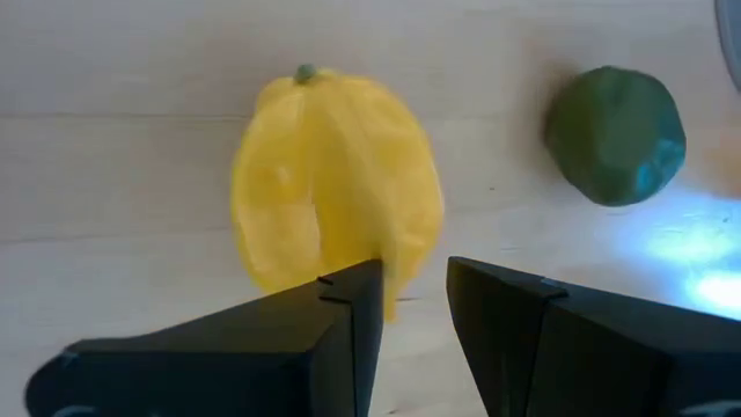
Counting only the direction the gripper points, the small dark green avocado is ahead of the jaw tips by 7.9 centimeters.
To bring the jaws onto the small dark green avocado vertically in the wrist view, the gripper should travel 2.7 centimeters up.
Centering the tool tip on the small dark green avocado calls for a sideways translation of 10.4 centimeters right.
